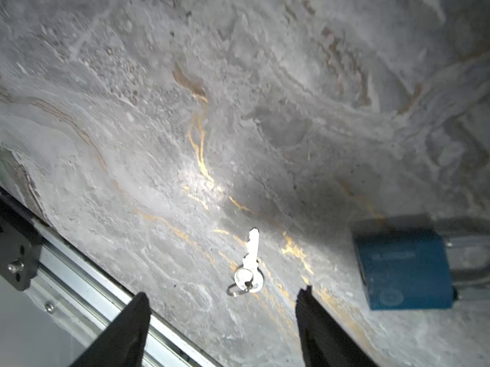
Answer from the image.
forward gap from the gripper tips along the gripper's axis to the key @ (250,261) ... 4.3cm
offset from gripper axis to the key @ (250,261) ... 2.0cm to the right / 2.1cm down
